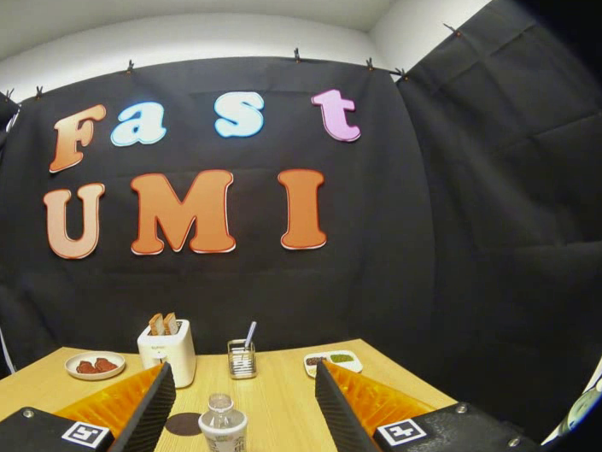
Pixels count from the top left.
Give me the range from the camera to the spot at x=373, y=143. Report lengths in centimetres.
=> Around 105.5 cm.
Give me the range from the camera to the spot at x=329, y=439. Report lengths in centimetres.
=> Around 34.9 cm.
Give me the range from the camera to the spot at x=459, y=120. Report lengths in centimetres.
=> Around 93.7 cm.
Give me the range from the camera to the spot at x=152, y=110. Report lengths in centimetres.
=> Around 91.1 cm.
Give me the range from the camera to the spot at x=189, y=449. Report lengths in centimetres.
=> Around 29.4 cm.
Give me the range from the camera to the spot at x=358, y=336. Report lengths in centimetres.
=> Around 91.4 cm.
Along the viewing direction, how far away is the spot at x=344, y=210, in centimetres?
=> Around 96.8 cm.
Any idea how far the spot at x=189, y=449 is from the spot at x=459, y=120, in centimetres?
=> Around 141.2 cm.
